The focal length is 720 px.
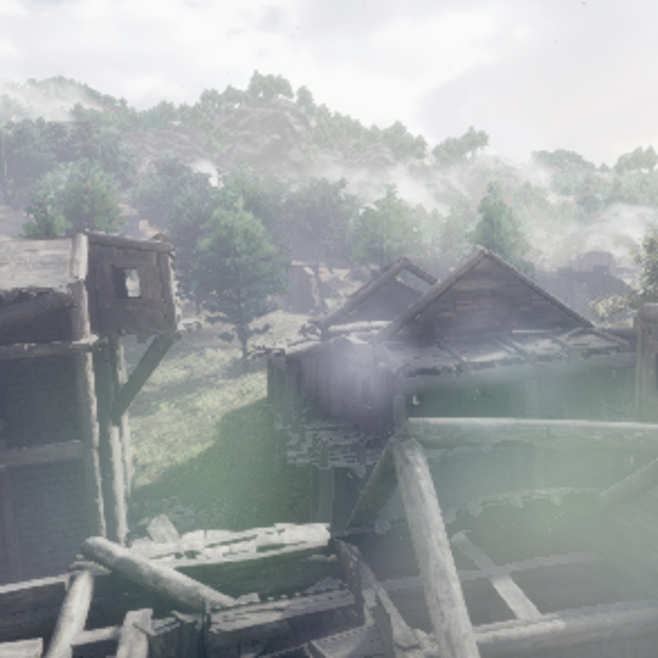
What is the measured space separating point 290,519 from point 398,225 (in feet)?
101

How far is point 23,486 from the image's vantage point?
75.6 ft

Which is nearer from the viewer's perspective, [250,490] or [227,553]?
[227,553]

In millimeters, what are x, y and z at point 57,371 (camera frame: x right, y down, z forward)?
(-7628, 1184, 23083)

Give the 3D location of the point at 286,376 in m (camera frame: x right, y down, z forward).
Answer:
(-1.37, 1.78, 28.65)

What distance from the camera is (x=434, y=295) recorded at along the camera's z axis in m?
24.8

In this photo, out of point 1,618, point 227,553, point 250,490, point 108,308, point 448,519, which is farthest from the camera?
point 250,490

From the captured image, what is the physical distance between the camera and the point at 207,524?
25473 mm

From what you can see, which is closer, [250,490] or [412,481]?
[412,481]

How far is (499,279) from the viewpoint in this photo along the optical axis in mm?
25310

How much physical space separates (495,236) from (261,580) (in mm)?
32816

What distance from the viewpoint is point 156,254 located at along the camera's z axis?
23.4 m

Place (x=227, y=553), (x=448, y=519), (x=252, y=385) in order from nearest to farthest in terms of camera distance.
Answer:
(x=448, y=519)
(x=227, y=553)
(x=252, y=385)

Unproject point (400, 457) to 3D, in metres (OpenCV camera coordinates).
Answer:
(1.10, 1.81, 10.31)

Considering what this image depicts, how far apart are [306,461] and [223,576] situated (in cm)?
849

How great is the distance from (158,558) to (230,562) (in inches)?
57.5

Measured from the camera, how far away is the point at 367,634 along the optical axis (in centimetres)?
1021

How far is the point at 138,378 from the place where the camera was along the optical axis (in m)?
23.5

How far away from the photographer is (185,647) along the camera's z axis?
10446 millimetres

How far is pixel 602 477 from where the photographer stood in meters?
25.7

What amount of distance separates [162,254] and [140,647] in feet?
46.9

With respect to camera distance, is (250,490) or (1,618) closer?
(1,618)

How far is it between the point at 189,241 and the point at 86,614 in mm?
45493
